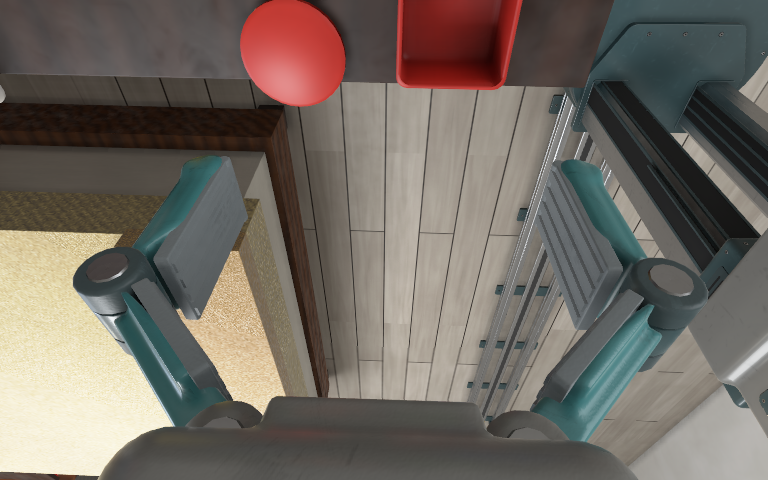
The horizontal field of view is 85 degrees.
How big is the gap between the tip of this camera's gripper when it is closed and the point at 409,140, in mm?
1323

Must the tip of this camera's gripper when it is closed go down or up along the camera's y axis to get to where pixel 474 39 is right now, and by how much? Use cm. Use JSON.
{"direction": "up", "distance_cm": 16.0}

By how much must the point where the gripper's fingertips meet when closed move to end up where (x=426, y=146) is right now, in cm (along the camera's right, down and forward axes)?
(14.2, -30.0, 129.5)

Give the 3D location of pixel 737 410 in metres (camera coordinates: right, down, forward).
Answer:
(1.946, 0.939, 2.324)

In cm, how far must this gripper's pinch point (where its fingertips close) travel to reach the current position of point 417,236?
159.1

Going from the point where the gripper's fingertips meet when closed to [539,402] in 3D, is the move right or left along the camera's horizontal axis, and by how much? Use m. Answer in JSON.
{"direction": "right", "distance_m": 0.028}

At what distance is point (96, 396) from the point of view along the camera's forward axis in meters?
1.496

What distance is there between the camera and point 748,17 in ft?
2.982

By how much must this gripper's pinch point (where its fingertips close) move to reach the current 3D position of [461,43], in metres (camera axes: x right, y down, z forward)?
(0.067, -0.158, 0.239)

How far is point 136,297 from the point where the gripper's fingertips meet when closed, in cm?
7.6

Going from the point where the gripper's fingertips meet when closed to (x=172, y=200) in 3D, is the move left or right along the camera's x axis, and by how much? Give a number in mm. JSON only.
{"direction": "left", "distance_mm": 58}

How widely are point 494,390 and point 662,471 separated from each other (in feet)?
4.968

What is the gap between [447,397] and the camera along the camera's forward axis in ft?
8.771

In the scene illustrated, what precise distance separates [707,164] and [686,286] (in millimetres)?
1723

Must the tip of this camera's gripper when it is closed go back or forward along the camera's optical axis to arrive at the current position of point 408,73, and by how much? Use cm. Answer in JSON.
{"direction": "forward", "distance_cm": 23.0}

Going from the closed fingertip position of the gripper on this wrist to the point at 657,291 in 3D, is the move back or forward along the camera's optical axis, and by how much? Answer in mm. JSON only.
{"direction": "back", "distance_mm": 48}

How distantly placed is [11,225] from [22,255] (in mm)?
83

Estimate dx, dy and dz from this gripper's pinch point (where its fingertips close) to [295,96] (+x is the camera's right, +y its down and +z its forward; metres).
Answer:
(-0.088, -0.123, 0.275)

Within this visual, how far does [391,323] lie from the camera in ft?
7.037

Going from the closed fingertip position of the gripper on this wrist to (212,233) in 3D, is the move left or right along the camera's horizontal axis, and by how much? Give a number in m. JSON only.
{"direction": "left", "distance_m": 0.049}
